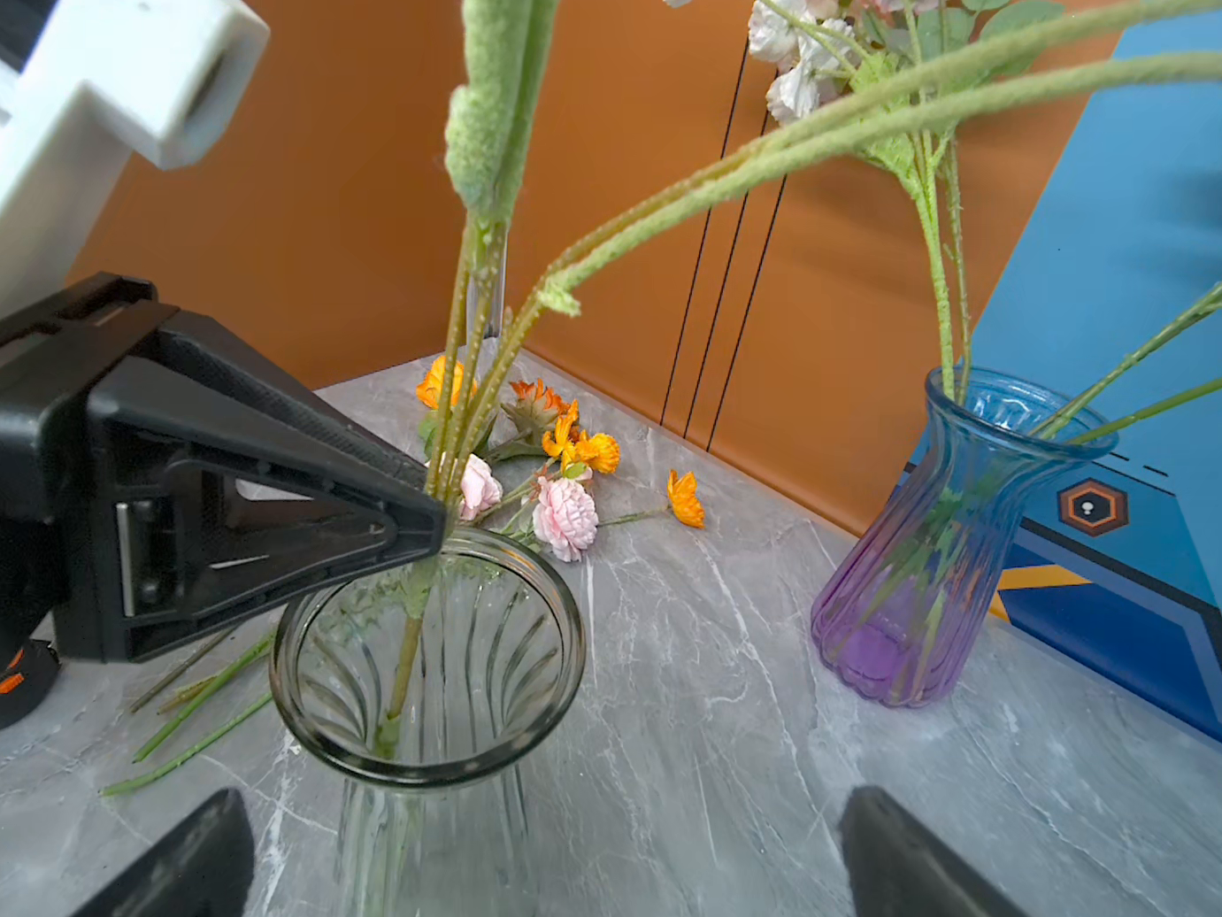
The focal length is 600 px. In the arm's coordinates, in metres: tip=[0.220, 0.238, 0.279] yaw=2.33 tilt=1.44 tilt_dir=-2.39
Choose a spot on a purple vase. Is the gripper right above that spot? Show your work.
Purple vase: pixel (905, 598)
Spot straight below the gripper: below the picture
Offset right in the picture: about 0.276 m
Offset up in the picture: about 0.248 m
Picture right, in the arm's axes = (cos(yaw), sin(yaw)) = (cos(2.33), sin(2.33)) = (-0.688, 0.725)
Picture up, in the arm's axes = (-sin(yaw), cos(yaw)) = (-0.725, -0.688)
Move = offset right * picture right + offset up * picture up = 0.276 * (-0.688, 0.725) + 0.248 * (-0.725, -0.688) = (-0.370, 0.029) m
New position = tip + move = (0.220, 0.238) + (-0.370, 0.029) = (-0.150, 0.267) m
Length of the move = sqrt((-0.370)^2 + 0.029^2) = 0.371 m
Lined up (within 0.02 m)? 0.371 >= 0.02, so no
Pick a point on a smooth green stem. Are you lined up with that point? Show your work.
Smooth green stem: pixel (126, 787)
Spot straight below the gripper: below the picture
Offset right in the picture: about -0.222 m
Offset up in the picture: about 0.147 m
Picture right, in the arm's axes = (cos(yaw), sin(yaw)) = (cos(2.33), sin(2.33)) = (-0.688, 0.725)
Picture up, in the arm's axes = (-sin(yaw), cos(yaw)) = (-0.725, -0.688)
Move = offset right * picture right + offset up * picture up = -0.222 * (-0.688, 0.725) + 0.147 * (-0.725, -0.688) = (0.046, -0.262) m
New position = tip + move = (0.220, 0.238) + (0.046, -0.262) = (0.266, -0.024) m
Length of the move = sqrt(0.046^2 + (-0.262)^2) = 0.266 m
Lined up (within 0.02 m)? 0.266 >= 0.02, so no
